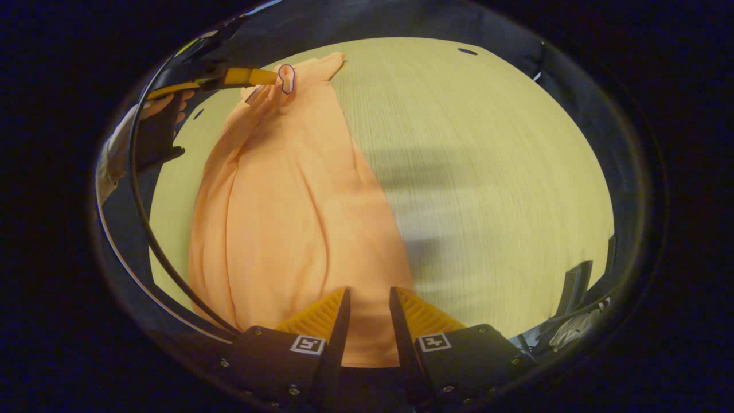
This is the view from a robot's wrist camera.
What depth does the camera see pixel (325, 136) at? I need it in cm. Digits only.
15.9

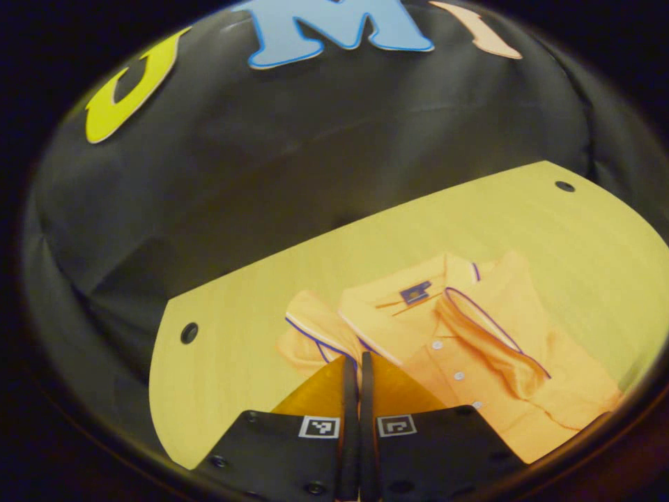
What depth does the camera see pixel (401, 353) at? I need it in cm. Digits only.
18.2

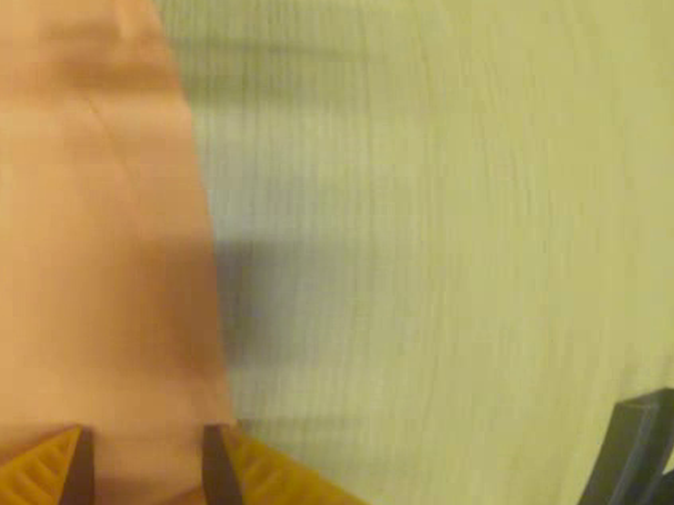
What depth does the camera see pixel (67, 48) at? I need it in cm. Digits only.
11.9

